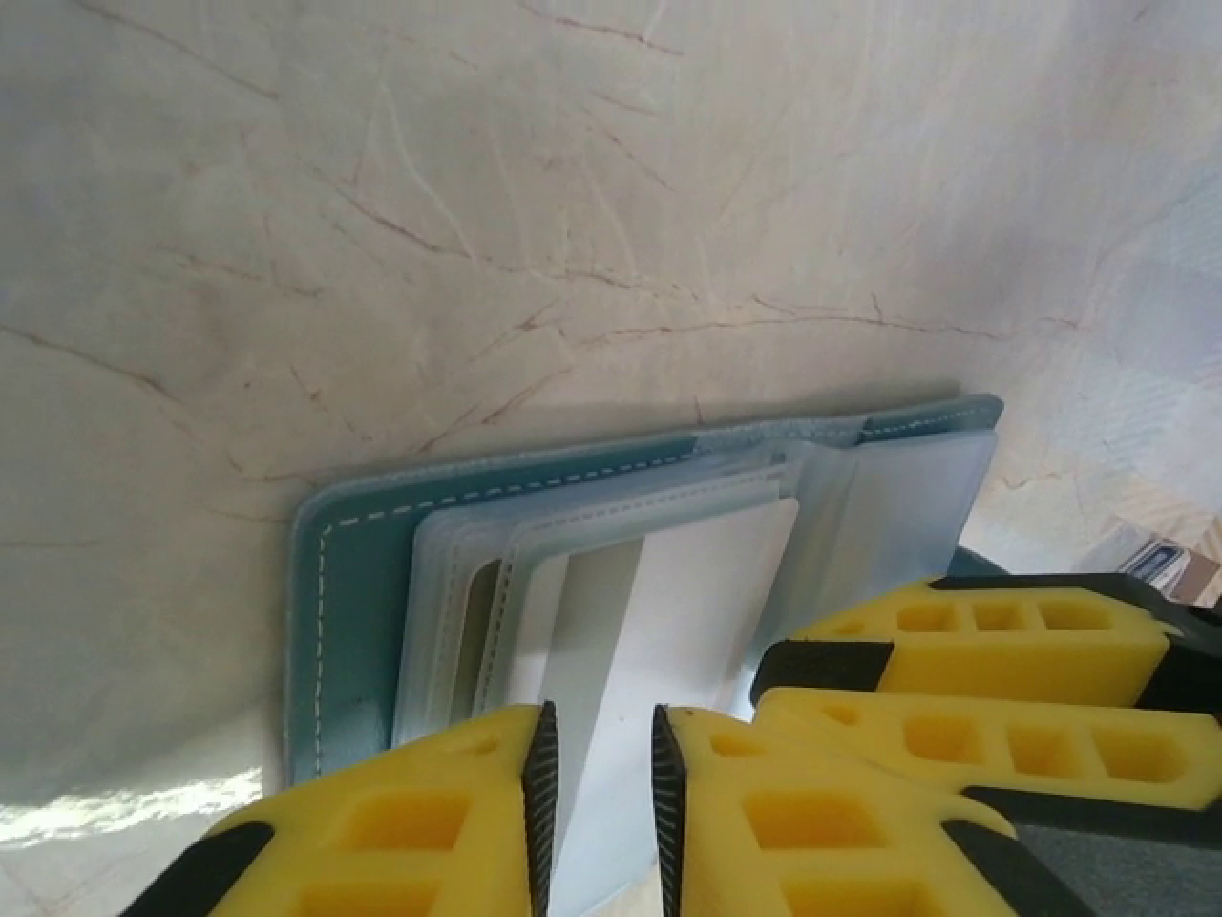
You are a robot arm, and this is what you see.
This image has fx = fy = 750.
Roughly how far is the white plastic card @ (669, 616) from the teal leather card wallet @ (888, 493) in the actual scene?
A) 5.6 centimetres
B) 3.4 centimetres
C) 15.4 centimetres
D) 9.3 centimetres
A

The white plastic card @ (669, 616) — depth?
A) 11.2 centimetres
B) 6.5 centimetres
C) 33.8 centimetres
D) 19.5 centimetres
A

